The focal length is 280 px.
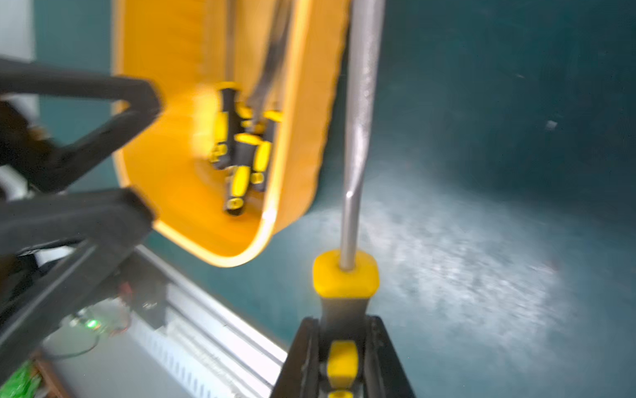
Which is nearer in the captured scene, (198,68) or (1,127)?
(1,127)

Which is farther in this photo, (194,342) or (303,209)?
(194,342)

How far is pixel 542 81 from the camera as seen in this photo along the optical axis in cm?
14.1

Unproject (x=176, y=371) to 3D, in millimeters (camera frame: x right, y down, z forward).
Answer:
(-165, 186, 342)

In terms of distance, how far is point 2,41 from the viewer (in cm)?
43.1

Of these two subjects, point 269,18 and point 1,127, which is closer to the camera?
point 1,127

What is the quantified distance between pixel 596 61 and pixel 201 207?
0.265 meters

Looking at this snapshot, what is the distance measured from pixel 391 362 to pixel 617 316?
157 mm

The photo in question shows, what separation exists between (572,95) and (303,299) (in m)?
0.215

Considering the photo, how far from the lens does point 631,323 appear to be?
0.457 ft

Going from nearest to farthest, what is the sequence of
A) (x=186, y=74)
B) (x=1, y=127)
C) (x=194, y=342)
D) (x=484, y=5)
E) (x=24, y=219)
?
(x=24, y=219)
(x=1, y=127)
(x=484, y=5)
(x=186, y=74)
(x=194, y=342)

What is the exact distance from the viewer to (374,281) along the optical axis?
0.256 ft

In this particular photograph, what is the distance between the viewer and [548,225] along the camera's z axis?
0.491 ft

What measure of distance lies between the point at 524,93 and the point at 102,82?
206 mm

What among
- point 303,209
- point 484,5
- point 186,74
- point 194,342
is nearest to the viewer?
point 484,5

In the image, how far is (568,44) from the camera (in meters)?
0.134

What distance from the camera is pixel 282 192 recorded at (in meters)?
0.163

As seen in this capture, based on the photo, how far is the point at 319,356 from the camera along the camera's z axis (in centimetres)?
8.2

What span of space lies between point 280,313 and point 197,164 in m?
0.147

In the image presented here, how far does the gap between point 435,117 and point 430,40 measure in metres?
0.043

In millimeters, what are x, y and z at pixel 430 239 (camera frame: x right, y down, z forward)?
(73, 24, 181)

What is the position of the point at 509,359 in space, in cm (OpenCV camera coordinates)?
(11.5, 8.9, 16.9)

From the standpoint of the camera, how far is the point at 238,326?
28.0 centimetres
